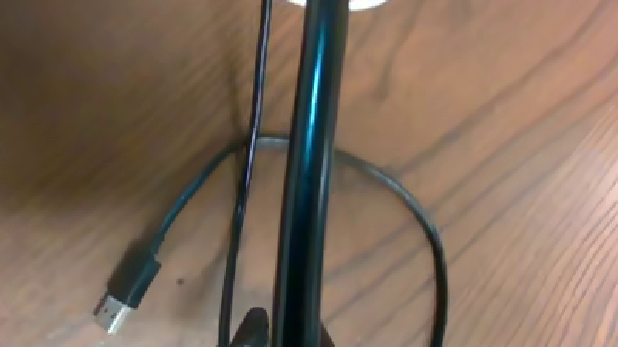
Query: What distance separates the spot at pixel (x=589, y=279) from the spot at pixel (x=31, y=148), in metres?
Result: 0.291 metres.
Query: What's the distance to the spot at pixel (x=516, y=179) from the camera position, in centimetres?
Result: 27.8 centimetres.
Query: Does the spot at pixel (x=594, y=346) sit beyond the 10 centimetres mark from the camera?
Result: Yes.
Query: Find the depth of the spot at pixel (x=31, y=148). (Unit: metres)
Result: 0.198 metres.
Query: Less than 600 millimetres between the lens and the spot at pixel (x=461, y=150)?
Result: Yes.
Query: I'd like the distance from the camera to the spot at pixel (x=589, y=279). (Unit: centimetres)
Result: 28.7 centimetres.
